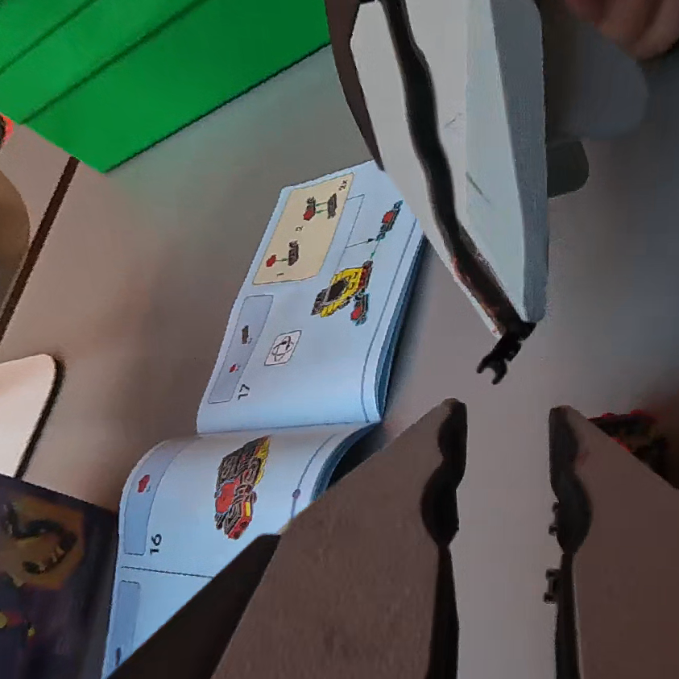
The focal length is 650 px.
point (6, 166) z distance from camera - 28 in
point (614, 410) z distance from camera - 7 in
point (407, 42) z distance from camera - 7 in
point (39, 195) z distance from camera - 24 in
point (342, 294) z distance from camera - 11 in
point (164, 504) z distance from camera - 10 in
